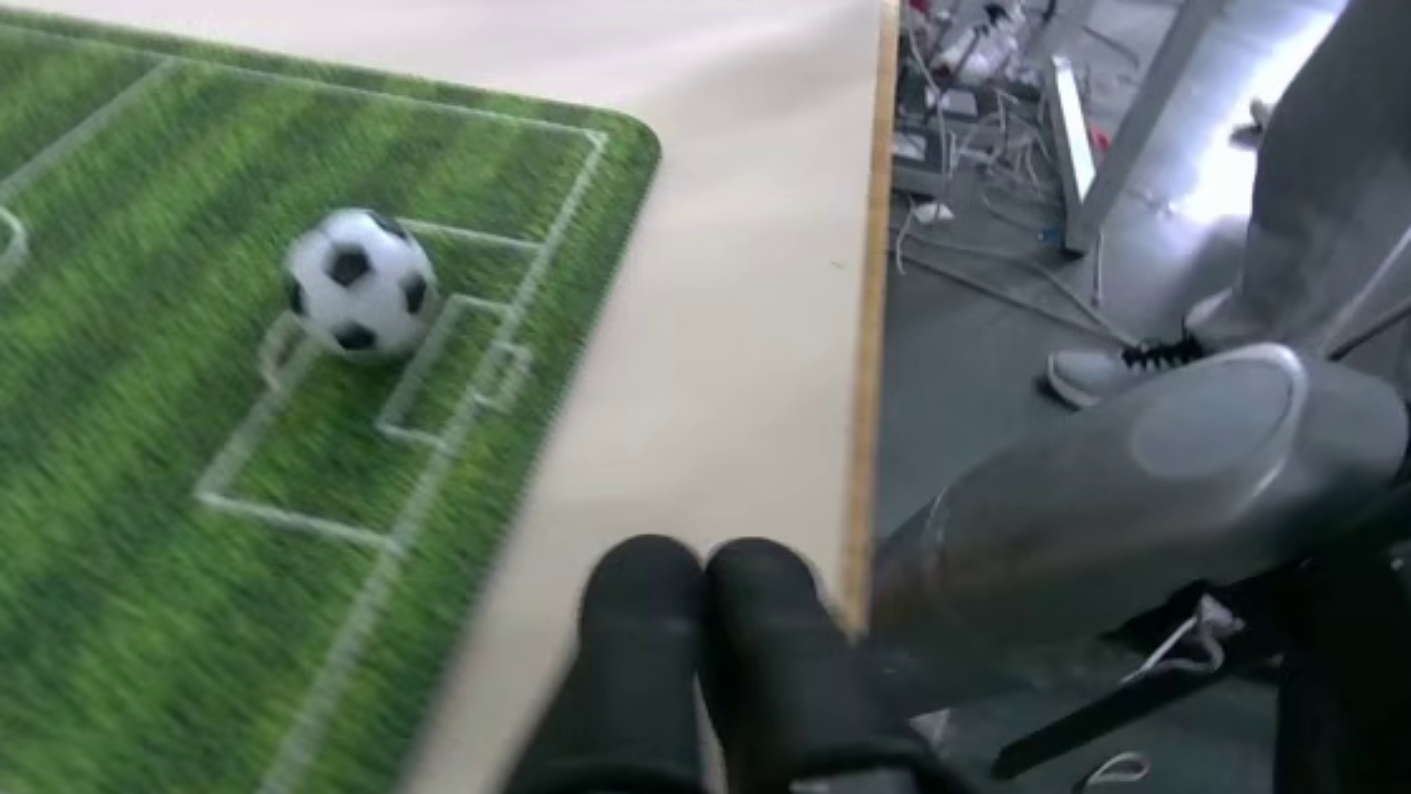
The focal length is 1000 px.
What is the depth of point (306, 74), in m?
0.237
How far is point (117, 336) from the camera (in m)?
0.163
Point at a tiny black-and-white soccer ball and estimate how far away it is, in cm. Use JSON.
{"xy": [361, 291], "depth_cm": 15.7}
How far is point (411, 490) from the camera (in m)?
0.142
